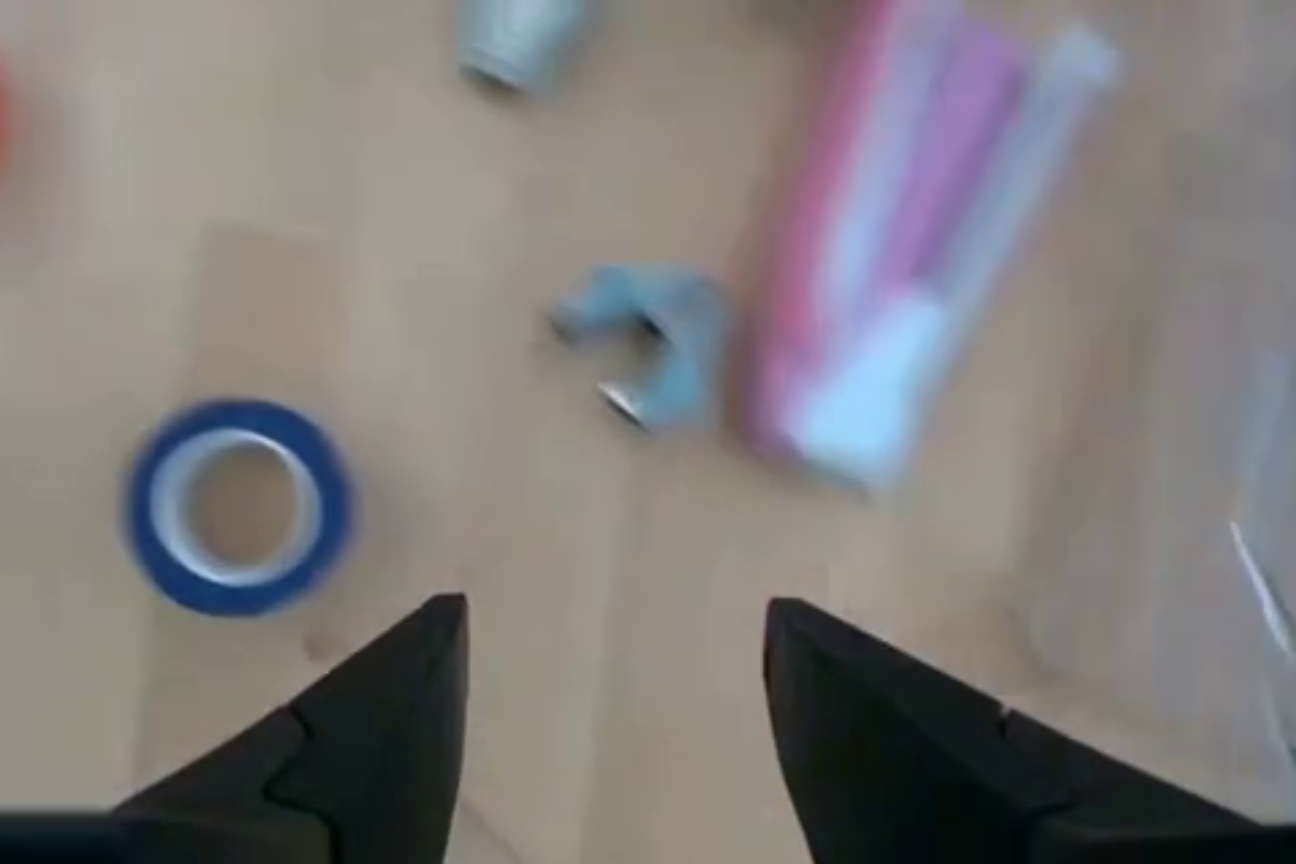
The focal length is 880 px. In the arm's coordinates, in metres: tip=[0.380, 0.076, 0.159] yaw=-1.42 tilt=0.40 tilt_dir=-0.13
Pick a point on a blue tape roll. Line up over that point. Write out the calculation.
Blue tape roll: at (237, 509)
Spot straight below the gripper: (512, 557)
Error right in the image ≈ -0.085 m
Error up in the image ≈ 0.015 m
Image right, in the arm's axes = (cos(yaw), sin(yaw)) = (cos(-1.42), sin(-1.42)) = (0.150, -0.989)
Image up, in the arm's axes = (-sin(yaw), cos(yaw)) = (0.989, 0.150)
Move = error right * image right + error up * image up = -0.085 * (0.150, -0.989) + 0.015 * (0.989, 0.150) = (0.002, 0.086) m
New position = tip + move = (0.380, 0.076) + (0.002, 0.086) = (0.382, 0.162) m
Distance to move = sqrt(0.002^2 + 0.086^2) = 0.086 m
Already lined up (within 0.02 m)? 0.086 >= 0.02, so no
